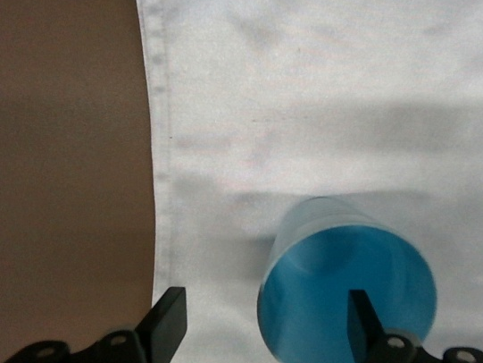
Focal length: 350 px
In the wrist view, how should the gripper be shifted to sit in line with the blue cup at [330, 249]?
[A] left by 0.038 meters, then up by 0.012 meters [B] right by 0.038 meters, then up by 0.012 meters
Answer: B
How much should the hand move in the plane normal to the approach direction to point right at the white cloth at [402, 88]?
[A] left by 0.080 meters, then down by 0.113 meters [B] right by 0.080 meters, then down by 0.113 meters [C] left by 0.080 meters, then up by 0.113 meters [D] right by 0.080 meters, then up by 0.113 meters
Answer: D
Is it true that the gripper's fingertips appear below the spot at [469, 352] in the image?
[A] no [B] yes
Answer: A
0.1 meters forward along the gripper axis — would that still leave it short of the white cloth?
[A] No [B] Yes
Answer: A
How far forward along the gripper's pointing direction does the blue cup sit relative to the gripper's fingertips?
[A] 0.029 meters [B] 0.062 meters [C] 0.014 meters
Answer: B
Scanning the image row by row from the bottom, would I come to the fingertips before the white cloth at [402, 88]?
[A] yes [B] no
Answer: A
